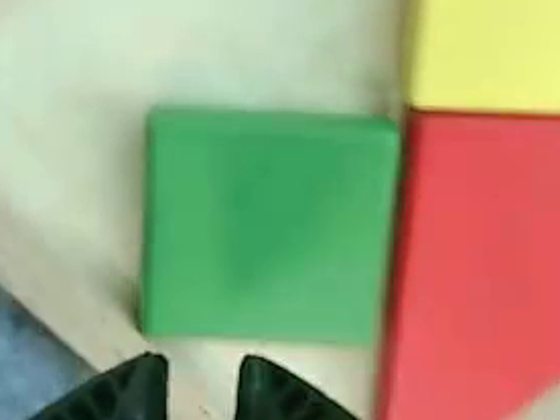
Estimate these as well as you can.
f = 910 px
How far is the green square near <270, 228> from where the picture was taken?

13.8 cm.

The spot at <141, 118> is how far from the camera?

14.0 cm.

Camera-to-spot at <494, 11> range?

12.8 cm.

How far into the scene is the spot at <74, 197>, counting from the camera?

14.4 cm.

